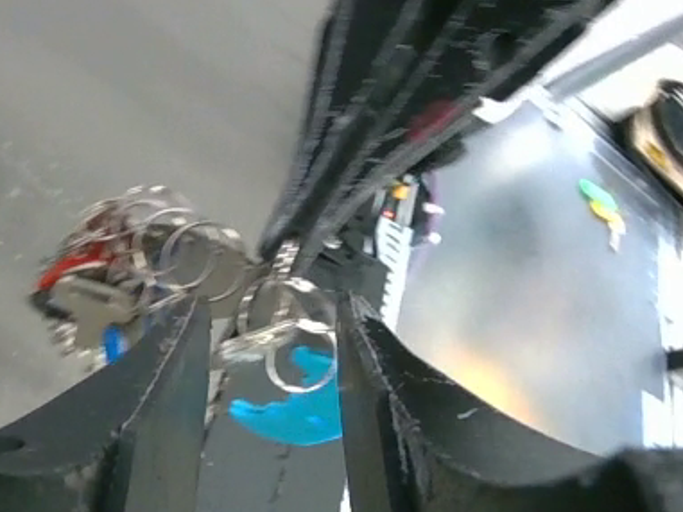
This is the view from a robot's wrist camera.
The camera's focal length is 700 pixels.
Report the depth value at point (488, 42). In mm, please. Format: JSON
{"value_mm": 149}

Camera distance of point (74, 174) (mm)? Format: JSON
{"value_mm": 456}

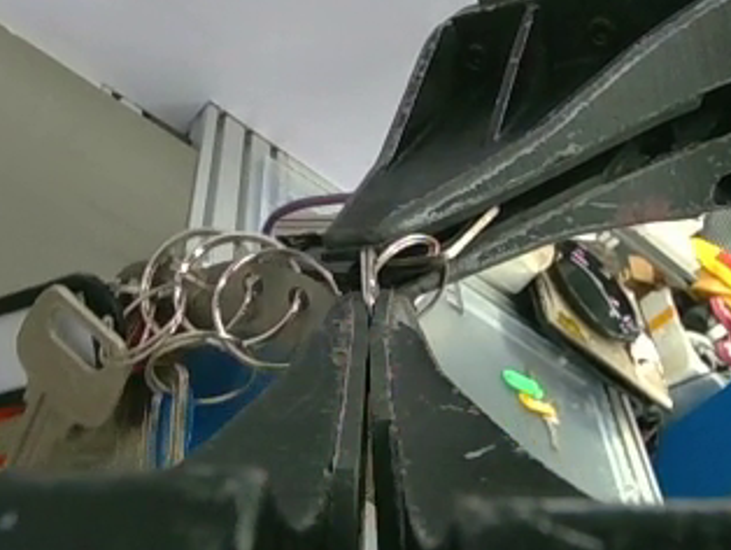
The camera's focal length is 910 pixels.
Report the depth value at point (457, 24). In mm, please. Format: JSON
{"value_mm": 209}

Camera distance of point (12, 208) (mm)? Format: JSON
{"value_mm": 571}

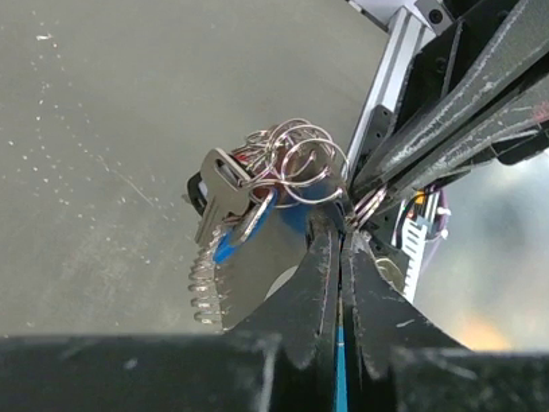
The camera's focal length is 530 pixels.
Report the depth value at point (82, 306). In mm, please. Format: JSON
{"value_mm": 421}

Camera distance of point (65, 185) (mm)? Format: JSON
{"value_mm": 448}

